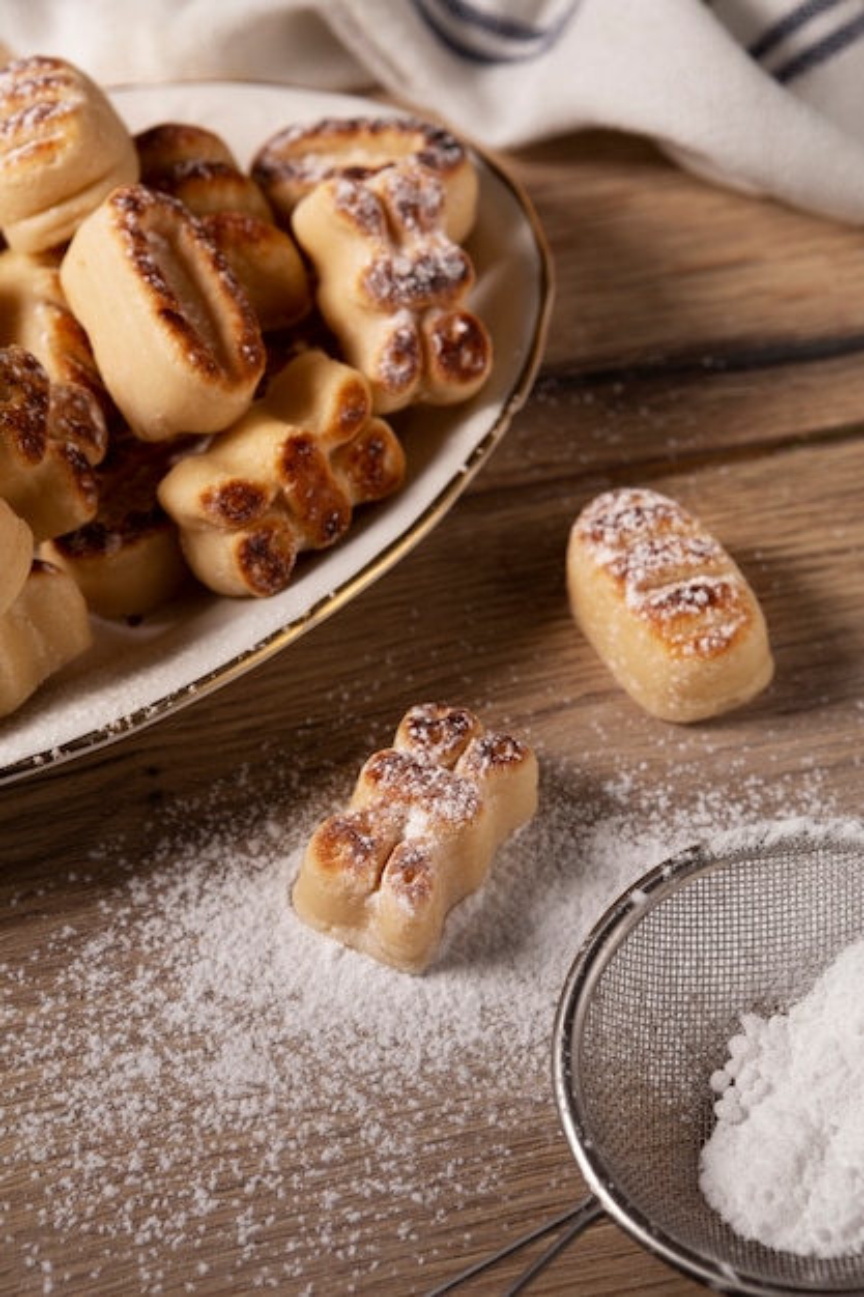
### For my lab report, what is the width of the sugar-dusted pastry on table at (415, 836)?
about 0.9 in

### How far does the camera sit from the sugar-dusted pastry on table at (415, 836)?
about 15.4 in

